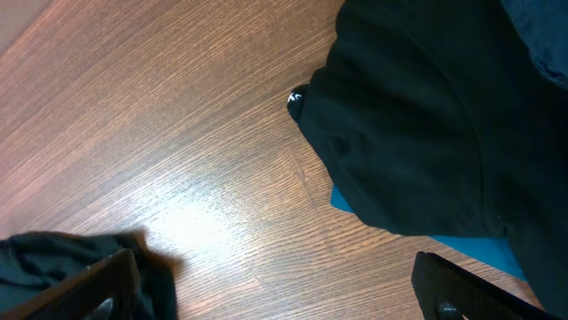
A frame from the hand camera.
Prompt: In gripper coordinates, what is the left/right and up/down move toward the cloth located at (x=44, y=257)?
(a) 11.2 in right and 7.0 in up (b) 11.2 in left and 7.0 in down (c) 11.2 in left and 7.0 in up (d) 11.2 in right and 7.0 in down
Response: (b) 11.2 in left and 7.0 in down

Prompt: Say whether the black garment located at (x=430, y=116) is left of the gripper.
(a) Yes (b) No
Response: (b) No

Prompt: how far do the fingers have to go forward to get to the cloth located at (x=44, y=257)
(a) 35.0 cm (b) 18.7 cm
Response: (b) 18.7 cm

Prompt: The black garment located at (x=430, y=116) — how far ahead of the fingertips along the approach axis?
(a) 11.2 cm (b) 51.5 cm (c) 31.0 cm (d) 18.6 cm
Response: (a) 11.2 cm

